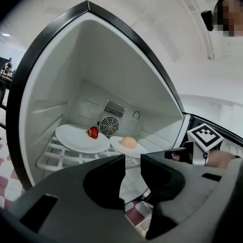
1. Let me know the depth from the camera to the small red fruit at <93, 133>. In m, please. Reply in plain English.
The camera is separated from the small red fruit at <93, 133> by 0.211 m.
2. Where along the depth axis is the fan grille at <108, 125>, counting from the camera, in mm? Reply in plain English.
The distance between the lens and the fan grille at <108, 125> is 290 mm.
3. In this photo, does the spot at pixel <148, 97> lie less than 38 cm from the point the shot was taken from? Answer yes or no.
yes
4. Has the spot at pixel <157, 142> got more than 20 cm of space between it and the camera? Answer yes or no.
yes
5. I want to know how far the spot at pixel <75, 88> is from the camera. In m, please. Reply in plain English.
The estimated depth of the spot at pixel <75, 88> from the camera is 0.202 m.
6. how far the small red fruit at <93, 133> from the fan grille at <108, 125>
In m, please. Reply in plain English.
The 3D distance between the small red fruit at <93, 133> and the fan grille at <108, 125> comes to 0.087 m.
